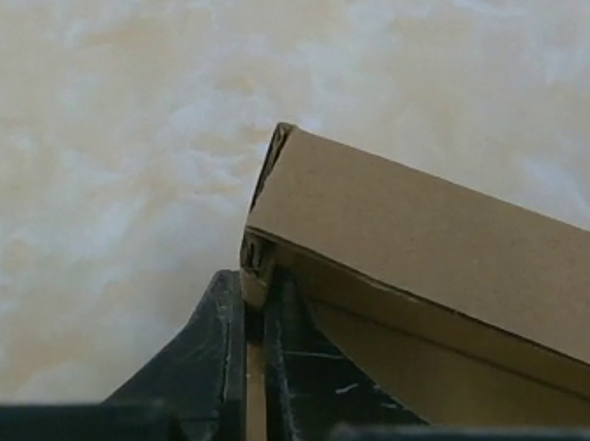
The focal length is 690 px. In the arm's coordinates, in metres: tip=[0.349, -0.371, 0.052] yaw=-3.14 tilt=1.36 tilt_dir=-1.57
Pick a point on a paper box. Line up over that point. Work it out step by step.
Paper box: at (508, 261)
Where the gripper would land: (255, 338)
Error right in the image ≈ 0.051 m
Error up in the image ≈ 0.001 m
Image right, in the arm's axes = (cos(yaw), sin(yaw)) = (cos(-3.14), sin(-3.14)) = (-1.000, -0.002)
Image up, in the arm's axes = (-sin(yaw), cos(yaw)) = (0.002, -1.000)
Move = error right * image right + error up * image up = 0.051 * (-1.000, -0.002) + 0.001 * (0.002, -1.000) = (-0.051, -0.001) m
New position = tip + move = (0.349, -0.371) + (-0.051, -0.001) = (0.298, -0.372) m
Distance to move = sqrt((-0.051)^2 + (-0.001)^2) = 0.051 m
Lined up before moving (within 0.02 m)? 0.051 >= 0.02, so no
